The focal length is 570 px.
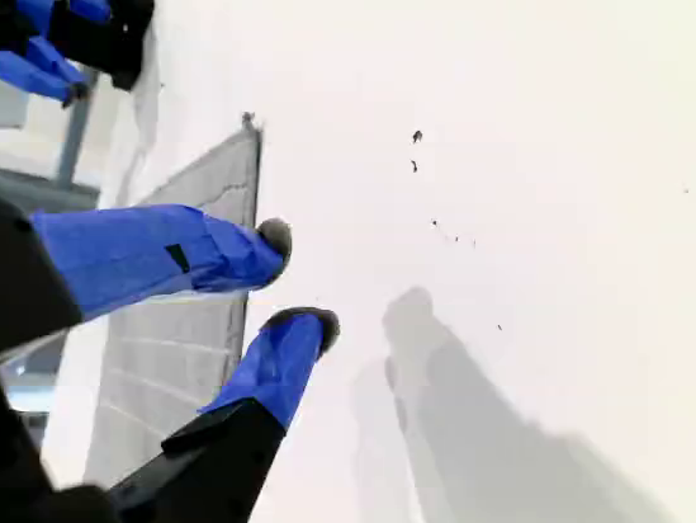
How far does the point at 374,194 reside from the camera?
18.7 cm

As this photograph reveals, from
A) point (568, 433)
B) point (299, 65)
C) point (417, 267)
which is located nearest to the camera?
point (568, 433)

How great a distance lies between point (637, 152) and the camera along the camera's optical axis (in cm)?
11.5

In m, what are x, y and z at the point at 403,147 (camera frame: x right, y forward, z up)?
(0.017, 0.179, 0.035)

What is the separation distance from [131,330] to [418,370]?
0.960 feet

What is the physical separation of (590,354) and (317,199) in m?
0.126

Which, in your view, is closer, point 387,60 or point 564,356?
point 564,356

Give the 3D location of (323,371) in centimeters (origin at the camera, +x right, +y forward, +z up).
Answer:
(-0.8, 19.4, -3.7)

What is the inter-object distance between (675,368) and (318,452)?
119 millimetres

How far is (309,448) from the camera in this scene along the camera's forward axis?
7.66 inches

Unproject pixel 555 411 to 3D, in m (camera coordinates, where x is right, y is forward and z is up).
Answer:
(0.044, 0.120, -0.032)

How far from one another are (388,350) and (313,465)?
0.174 feet

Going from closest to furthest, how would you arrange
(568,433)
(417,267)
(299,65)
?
(568,433) < (417,267) < (299,65)

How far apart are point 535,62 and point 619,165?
0.039m

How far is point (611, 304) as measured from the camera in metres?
0.114

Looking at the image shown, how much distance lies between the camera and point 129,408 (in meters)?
0.364

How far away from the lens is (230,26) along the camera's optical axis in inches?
13.70

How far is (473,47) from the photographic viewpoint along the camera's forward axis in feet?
0.528

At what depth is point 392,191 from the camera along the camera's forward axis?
0.179 metres

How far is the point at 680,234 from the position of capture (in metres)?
0.106

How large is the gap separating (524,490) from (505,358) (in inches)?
1.12

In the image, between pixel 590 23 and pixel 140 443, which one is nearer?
pixel 590 23

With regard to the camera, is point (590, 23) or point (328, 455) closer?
point (590, 23)
